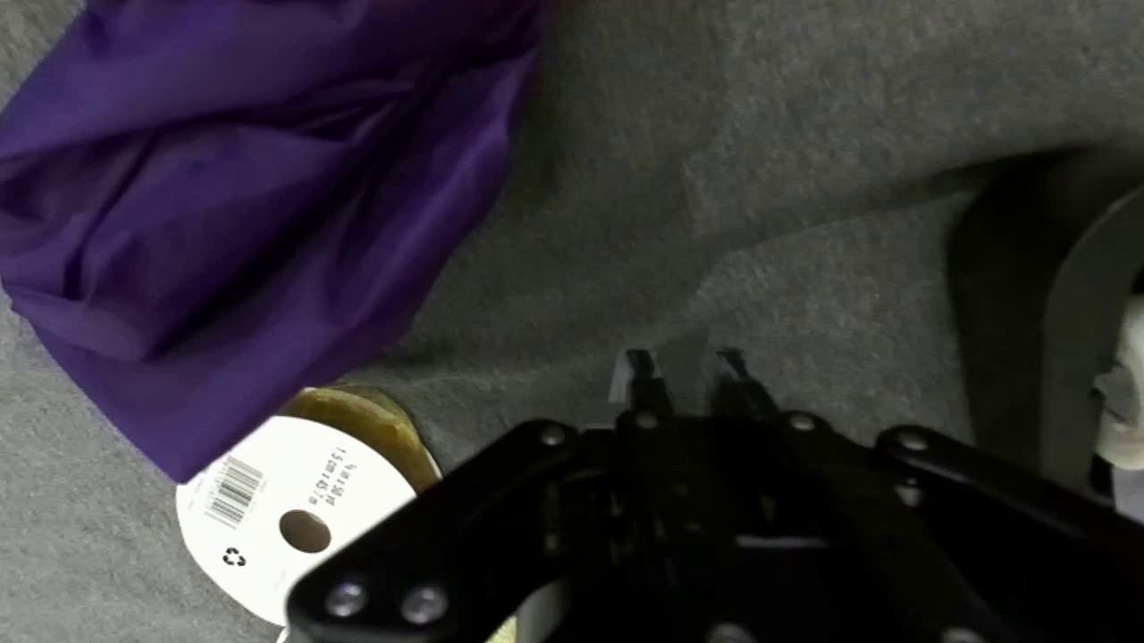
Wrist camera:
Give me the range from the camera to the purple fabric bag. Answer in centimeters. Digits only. 14.5
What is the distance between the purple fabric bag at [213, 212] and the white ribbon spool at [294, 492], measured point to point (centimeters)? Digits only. 13.7
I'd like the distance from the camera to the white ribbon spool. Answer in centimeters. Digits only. 24.7
